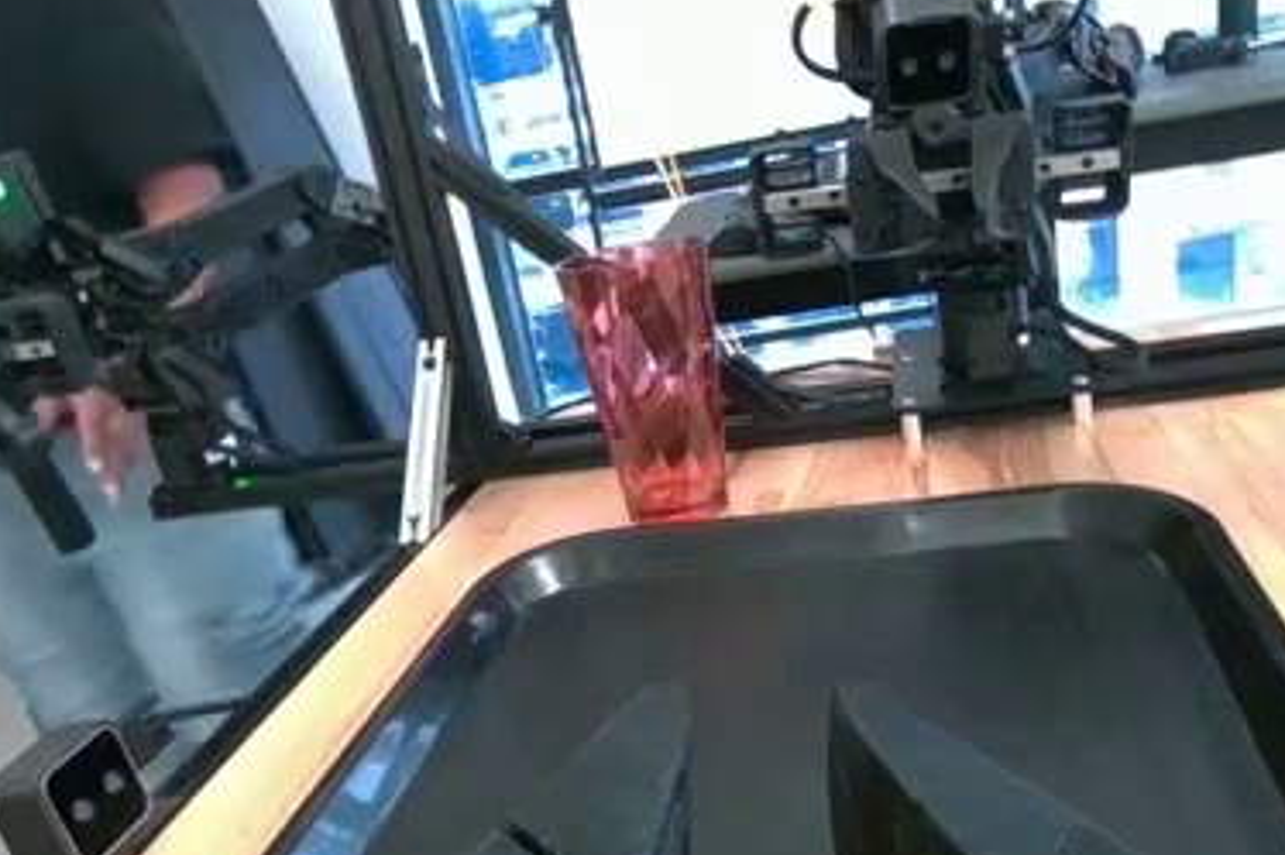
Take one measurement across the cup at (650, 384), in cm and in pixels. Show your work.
True size ≈ 7.2 cm
Edge pixels: (593, 393), (715, 374)
Apparent size = √((715 − 593)² + (393 − 374)²) = 123 px
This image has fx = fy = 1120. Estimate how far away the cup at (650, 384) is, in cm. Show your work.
Distance = focal length × true size ÷ apparent size = 1120 × 7.2 ÷ 123 = 65.6 cm
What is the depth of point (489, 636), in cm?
56.3
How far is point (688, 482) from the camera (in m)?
0.668
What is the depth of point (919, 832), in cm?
7.9
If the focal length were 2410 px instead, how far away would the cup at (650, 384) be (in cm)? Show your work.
Distance = focal length × true size ÷ apparent size = 2410 × 7.2 ÷ 123 = 141.1 cm
